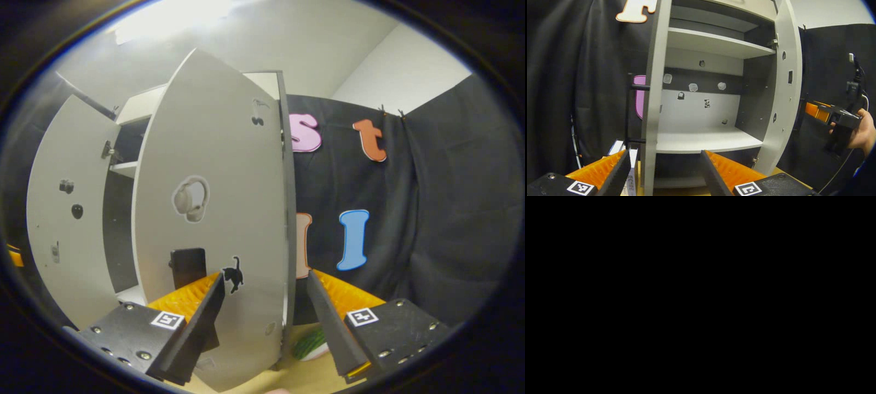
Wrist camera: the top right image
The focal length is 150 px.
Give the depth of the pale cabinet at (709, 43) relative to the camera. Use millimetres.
552 mm.
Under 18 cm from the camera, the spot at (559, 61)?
No.
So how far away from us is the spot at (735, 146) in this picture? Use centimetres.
54.7 cm.
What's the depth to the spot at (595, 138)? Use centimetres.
65.5 cm.
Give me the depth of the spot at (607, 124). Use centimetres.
68.5 cm.
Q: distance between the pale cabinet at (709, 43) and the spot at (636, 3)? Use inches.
20.7 in.
